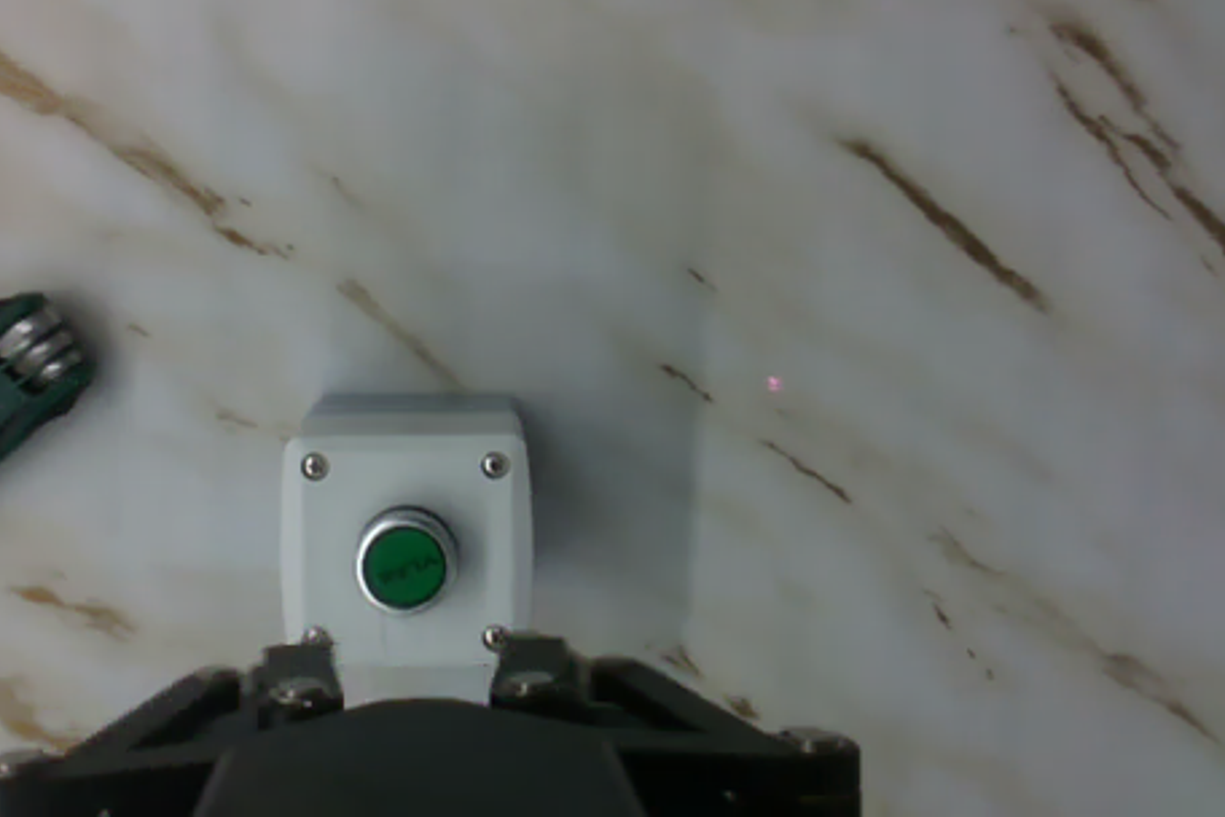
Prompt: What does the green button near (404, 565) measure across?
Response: 2.4 cm

